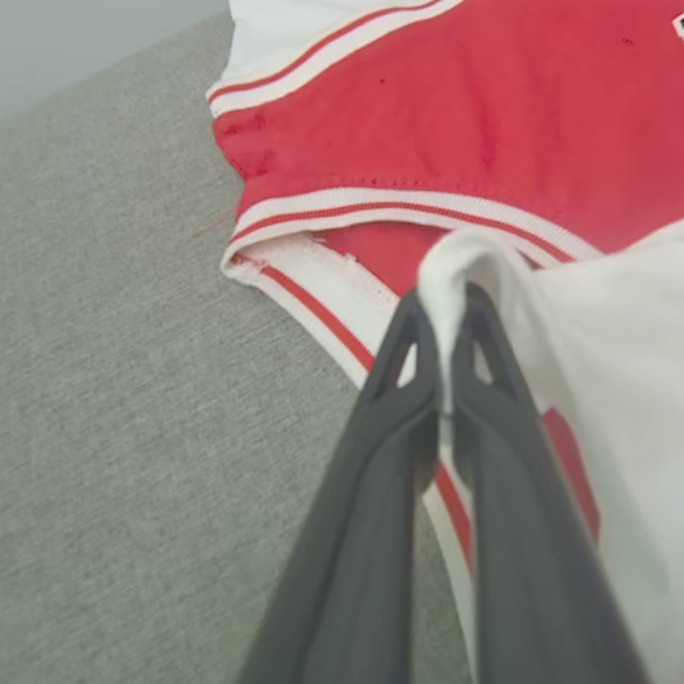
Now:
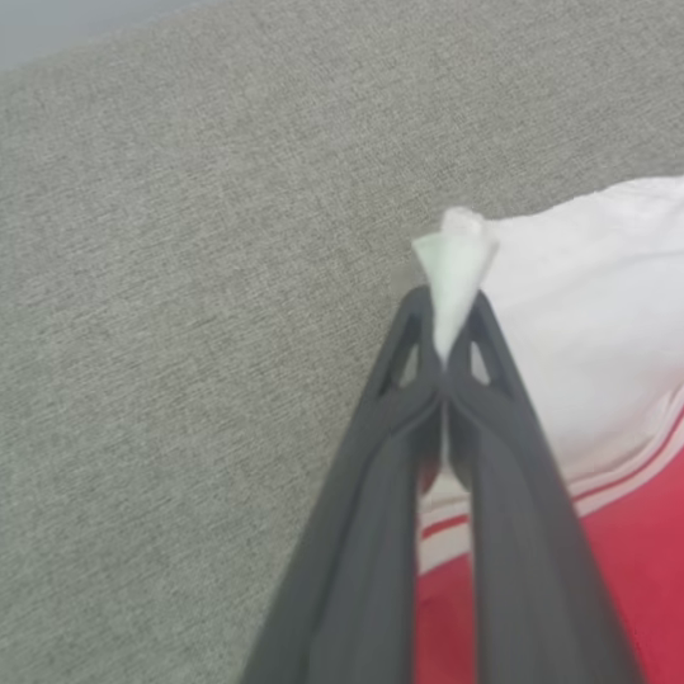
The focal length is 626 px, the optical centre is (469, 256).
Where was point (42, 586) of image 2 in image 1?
[149, 276]
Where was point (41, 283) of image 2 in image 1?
[173, 108]
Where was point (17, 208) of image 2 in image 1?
[161, 78]
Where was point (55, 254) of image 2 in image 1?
[184, 92]
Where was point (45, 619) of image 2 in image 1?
[147, 297]
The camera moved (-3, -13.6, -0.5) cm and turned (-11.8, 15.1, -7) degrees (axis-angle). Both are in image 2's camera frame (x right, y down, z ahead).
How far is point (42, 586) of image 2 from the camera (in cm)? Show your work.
Match in image 1: (149, 276)
Lens distortion: too large to triangulate
Depth ≈ 16.5 cm
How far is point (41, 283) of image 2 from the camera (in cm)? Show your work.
Match in image 1: (173, 108)
Lens distortion: too large to triangulate
Depth ≈ 20.4 cm
